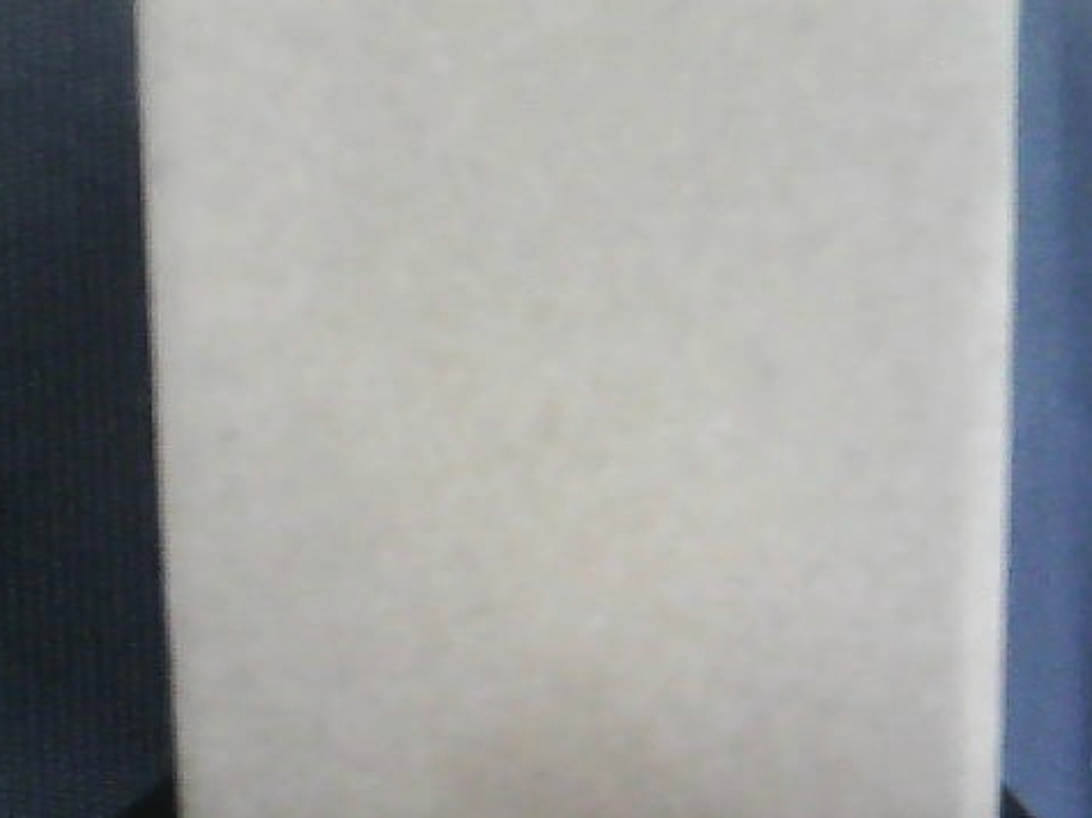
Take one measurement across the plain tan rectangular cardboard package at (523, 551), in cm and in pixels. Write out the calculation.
Real size: about 5.3 cm
Endpoints: (168, 551), (1001, 551)
Size in pixels = 1001 - 168 = 833 px
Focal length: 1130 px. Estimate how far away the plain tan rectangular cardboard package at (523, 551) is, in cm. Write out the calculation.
Depth = focal length * real size / size in pixels = 1130 * 5.3 / 833 = 7.2 cm
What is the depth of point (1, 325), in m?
0.175
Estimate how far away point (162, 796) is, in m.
0.090
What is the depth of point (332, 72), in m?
0.069
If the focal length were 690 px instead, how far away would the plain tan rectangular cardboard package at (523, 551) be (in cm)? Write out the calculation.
Depth = focal length * real size / size in pixels = 690 * 5.3 / 833 = 4.4 cm
